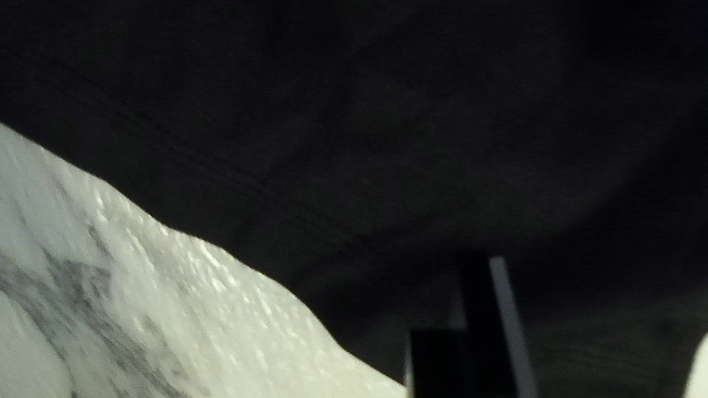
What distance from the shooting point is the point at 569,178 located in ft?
0.605

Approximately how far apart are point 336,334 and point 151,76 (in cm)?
7.3

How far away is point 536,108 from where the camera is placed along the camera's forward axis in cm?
17.9

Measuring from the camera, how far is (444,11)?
17.4 cm

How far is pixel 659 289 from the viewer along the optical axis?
191mm

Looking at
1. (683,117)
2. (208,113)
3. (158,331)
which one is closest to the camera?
(683,117)

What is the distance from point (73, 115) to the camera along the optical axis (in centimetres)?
20.9

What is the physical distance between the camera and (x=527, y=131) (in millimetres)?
182

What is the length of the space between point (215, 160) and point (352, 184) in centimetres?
3.1

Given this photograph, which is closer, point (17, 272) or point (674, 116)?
point (674, 116)

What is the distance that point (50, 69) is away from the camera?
204 mm

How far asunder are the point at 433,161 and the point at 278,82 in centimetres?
3.6

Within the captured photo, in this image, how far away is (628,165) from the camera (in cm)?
18.0

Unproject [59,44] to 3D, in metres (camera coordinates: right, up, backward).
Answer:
(-0.062, 0.032, -0.200)

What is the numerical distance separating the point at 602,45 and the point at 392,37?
0.039 m

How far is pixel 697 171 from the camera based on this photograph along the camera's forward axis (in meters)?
0.176

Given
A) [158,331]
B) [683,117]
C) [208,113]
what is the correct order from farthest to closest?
1. [158,331]
2. [208,113]
3. [683,117]

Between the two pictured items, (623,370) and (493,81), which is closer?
(493,81)

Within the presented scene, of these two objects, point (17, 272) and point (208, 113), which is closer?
point (208, 113)

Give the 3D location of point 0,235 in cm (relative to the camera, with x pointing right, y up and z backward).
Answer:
(-9.0, -1.0, -23.7)

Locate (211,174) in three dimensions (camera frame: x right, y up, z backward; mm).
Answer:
(-32, 5, -208)

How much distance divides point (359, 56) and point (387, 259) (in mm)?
48
